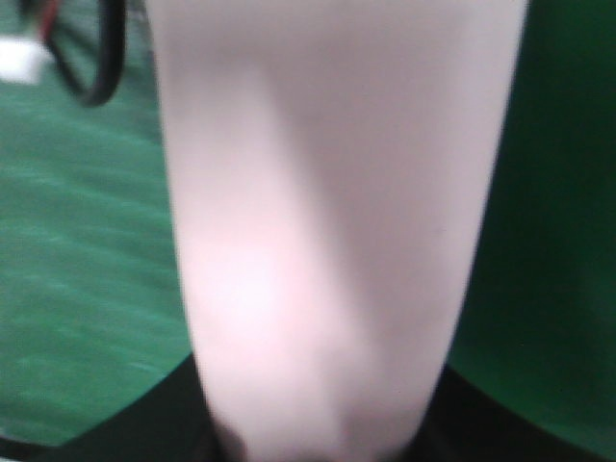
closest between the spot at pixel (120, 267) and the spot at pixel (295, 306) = the spot at pixel (295, 306)
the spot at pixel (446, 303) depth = 71 millimetres
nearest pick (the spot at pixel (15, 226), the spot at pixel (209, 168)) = the spot at pixel (209, 168)
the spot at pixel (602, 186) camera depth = 130 millimetres
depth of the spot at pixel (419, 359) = 70 millimetres
